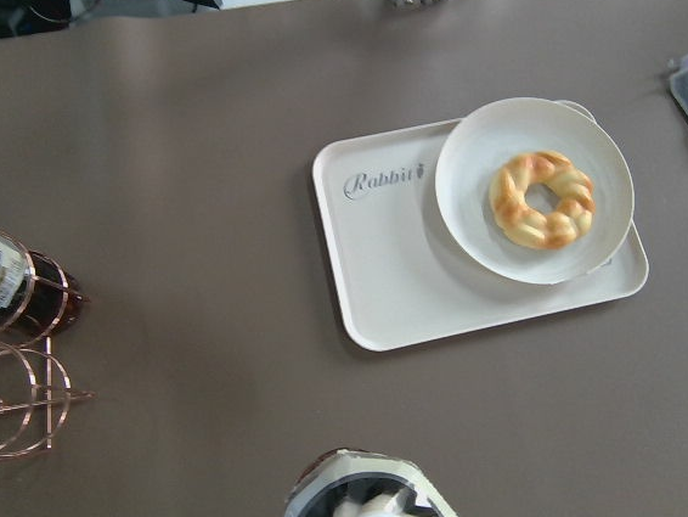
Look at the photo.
Range to point x=240, y=366 in mm? A rough figure will do. Reply in plain English. 528 mm, roughly.
Along the viewing direction, how far away is point x=242, y=477 in mm? A rough figure will do. Reply in plain English. Roughly 502 mm.
Which lies at the greater depth: point x=412, y=85 or point x=184, y=332? Reply in plain English. Point x=412, y=85 is farther.
the depth at point x=84, y=194 in mm? A rough figure will do. Reply in plain English. Close to 568 mm.
distance camera point x=12, y=269
Report lengths in mm. A rough figure will do. Reply in plain English. Roughly 413 mm from the viewpoint.
